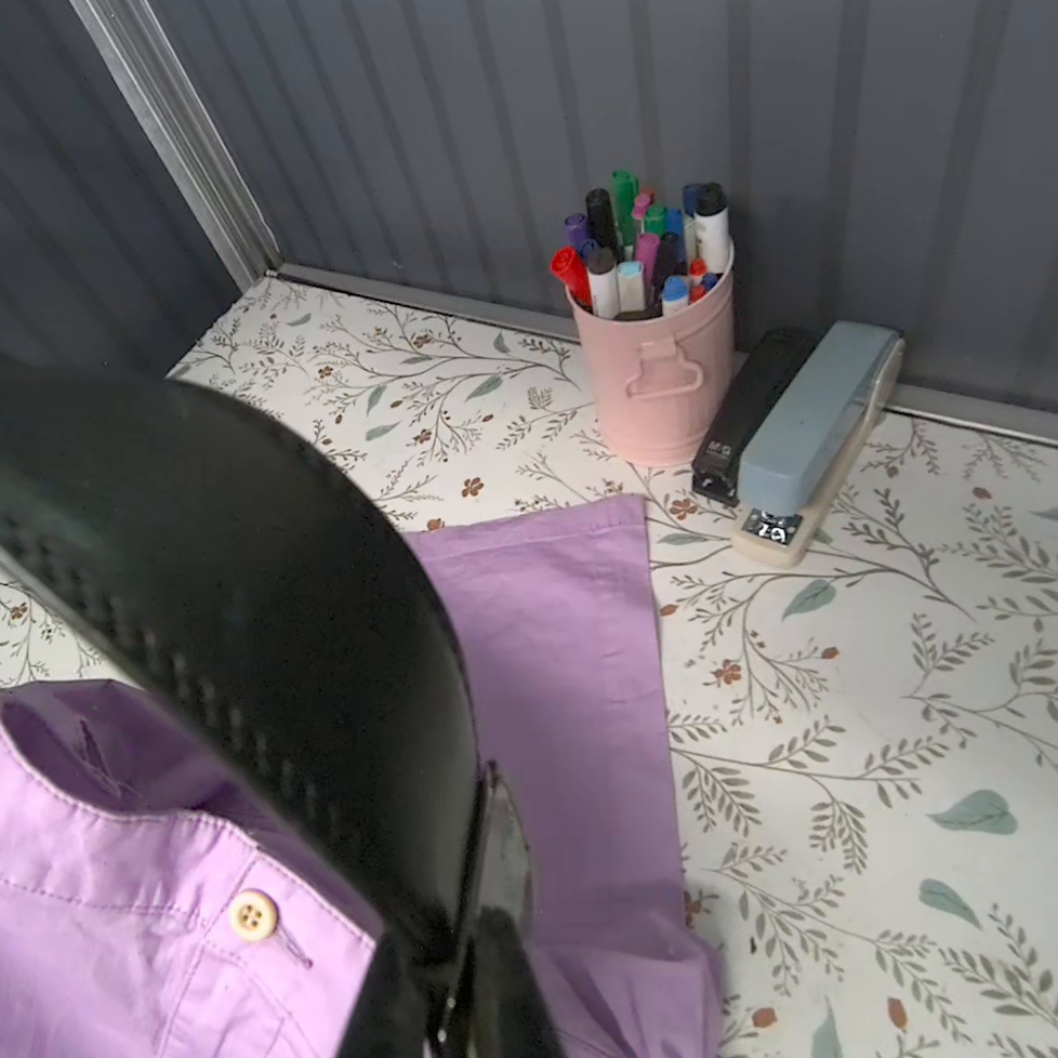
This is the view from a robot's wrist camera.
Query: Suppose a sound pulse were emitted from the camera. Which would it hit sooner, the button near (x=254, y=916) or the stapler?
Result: The button.
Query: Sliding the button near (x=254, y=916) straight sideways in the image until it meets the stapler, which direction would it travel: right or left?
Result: Right.
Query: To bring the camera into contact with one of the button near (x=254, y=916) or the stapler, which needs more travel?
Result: The stapler.
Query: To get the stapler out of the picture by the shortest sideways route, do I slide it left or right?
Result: Right.
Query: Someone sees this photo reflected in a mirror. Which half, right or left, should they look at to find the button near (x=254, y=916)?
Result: Right.
